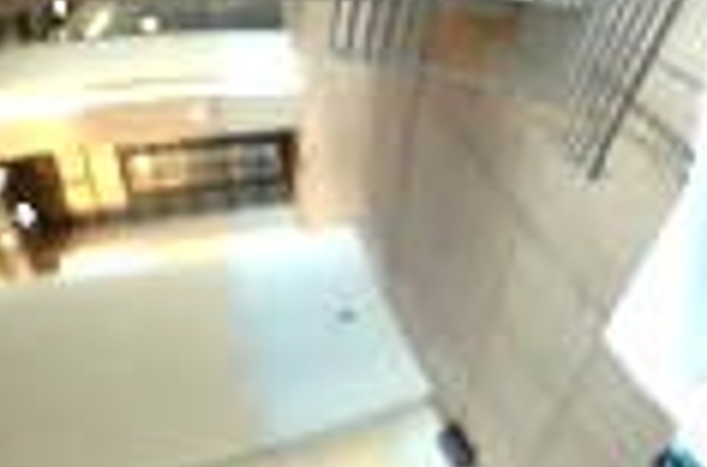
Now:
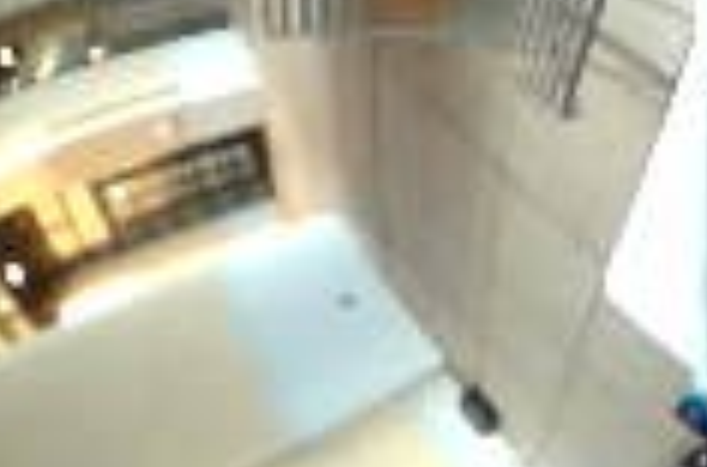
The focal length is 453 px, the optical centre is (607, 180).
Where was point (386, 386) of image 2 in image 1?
[370, 406]
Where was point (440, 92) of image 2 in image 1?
[476, 133]
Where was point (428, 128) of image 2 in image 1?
[458, 165]
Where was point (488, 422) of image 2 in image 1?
[464, 459]
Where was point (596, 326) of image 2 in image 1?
[589, 377]
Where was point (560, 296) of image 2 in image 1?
[558, 345]
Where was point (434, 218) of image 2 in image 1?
[448, 251]
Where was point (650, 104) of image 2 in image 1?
[671, 176]
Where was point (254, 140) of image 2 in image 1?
[285, 143]
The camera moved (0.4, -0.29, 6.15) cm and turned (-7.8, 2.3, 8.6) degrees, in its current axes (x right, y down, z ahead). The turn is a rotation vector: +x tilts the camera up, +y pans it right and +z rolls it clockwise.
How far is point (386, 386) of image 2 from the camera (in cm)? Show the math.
Same point in image 1: (370, 406)
Lens distortion: too large to triangulate
Estimated depth ≈ 283.6 cm
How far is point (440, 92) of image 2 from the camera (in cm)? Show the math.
Same point in image 1: (476, 133)
Lens distortion: small
Without the rotation = (476, 133) rotated by (7.8, -2.3, -8.6) degrees = (443, 91)
Disparity in x = 443 − 440 = 3 px, too small to triangulate
Estimated depth ≈ 198.4 cm
